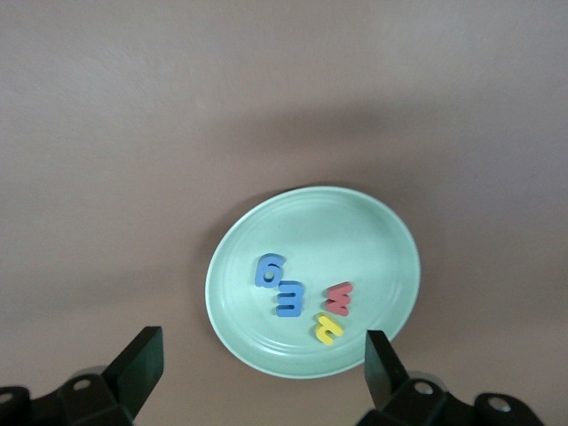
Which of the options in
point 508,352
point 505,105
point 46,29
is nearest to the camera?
point 46,29

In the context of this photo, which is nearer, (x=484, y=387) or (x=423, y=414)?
(x=423, y=414)

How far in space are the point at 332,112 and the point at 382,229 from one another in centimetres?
11.8

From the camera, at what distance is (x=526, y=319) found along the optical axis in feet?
1.298

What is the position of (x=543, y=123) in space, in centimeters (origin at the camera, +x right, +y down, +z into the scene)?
(24.2, -8.8, 32.2)

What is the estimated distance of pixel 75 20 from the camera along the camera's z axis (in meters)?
0.247

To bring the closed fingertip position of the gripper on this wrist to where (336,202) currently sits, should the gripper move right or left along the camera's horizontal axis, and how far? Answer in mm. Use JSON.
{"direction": "right", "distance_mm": 56}

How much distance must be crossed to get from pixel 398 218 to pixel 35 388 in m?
0.387

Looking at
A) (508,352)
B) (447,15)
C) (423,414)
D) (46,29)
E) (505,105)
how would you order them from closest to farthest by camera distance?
(423,414) < (46,29) < (447,15) < (505,105) < (508,352)

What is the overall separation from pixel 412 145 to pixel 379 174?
0.039 meters

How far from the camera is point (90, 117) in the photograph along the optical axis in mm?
269

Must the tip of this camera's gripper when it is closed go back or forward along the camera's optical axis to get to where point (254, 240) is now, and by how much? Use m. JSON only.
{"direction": "forward", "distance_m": 0.152}

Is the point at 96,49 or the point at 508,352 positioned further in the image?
the point at 508,352

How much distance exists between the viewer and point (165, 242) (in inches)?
12.17

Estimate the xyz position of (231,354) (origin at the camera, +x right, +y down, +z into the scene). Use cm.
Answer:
(-5.8, 14.3, 35.7)

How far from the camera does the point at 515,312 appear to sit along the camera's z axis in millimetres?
390

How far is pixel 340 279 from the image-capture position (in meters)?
0.341

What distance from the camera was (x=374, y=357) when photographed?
0.443ft

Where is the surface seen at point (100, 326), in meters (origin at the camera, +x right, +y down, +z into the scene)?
(-0.178, 0.105, 0.327)

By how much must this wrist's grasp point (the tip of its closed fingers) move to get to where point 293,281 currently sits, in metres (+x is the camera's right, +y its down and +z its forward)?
(0.017, 0.001, 0.170)

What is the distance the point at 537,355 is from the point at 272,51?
46.0 centimetres

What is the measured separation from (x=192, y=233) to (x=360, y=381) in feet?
0.841

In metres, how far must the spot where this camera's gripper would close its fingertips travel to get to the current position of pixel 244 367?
0.226

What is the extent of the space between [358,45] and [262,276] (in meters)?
0.217

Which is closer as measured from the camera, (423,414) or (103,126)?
(423,414)

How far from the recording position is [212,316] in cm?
31.0

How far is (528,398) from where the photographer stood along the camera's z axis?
1.437 feet
